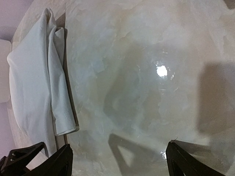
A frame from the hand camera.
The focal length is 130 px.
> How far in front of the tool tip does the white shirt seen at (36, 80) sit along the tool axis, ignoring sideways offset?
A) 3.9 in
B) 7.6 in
A)
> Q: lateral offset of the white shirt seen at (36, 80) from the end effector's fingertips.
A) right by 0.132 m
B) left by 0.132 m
B)
